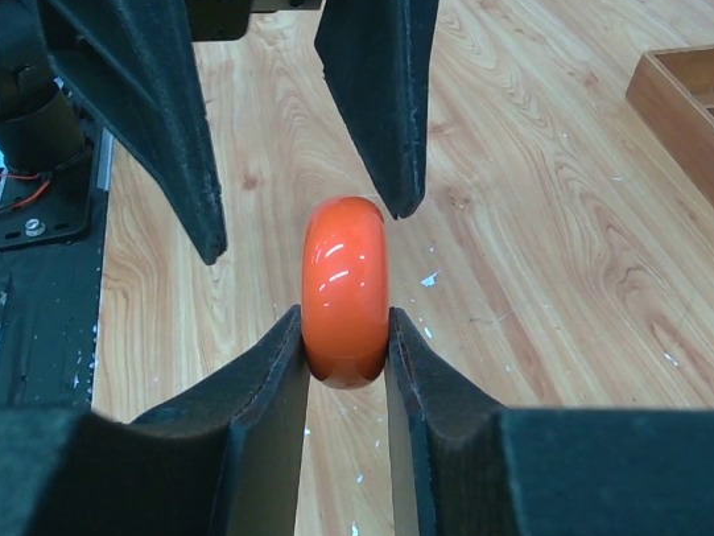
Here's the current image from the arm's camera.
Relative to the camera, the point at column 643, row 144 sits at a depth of 440 millimeters.
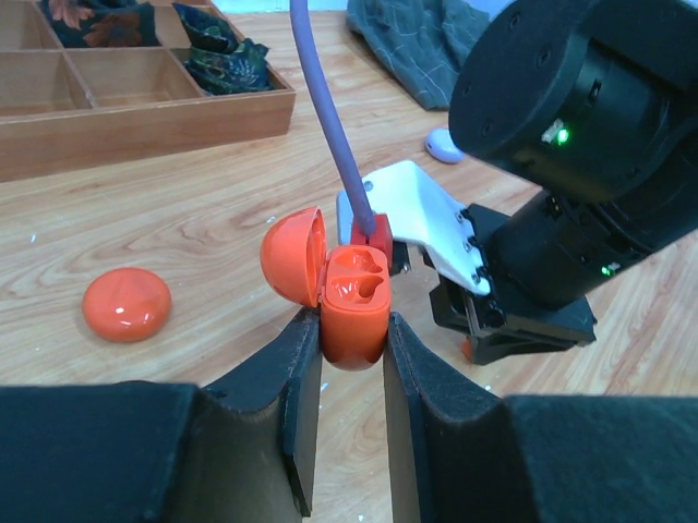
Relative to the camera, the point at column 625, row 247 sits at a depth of 185 millimeters.
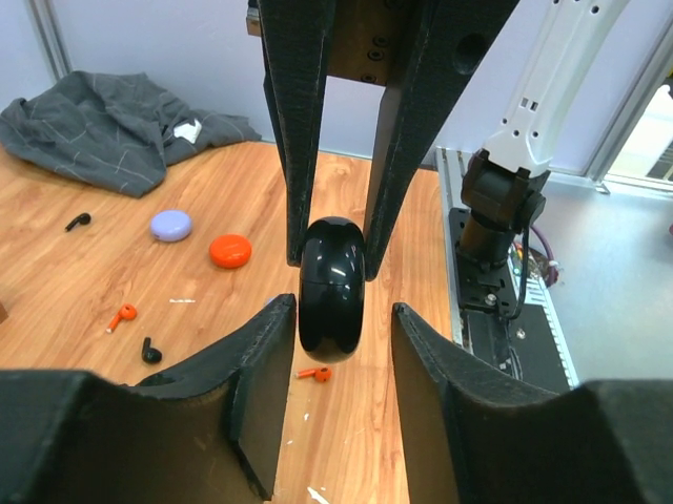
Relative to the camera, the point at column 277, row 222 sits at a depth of 564 millimeters.
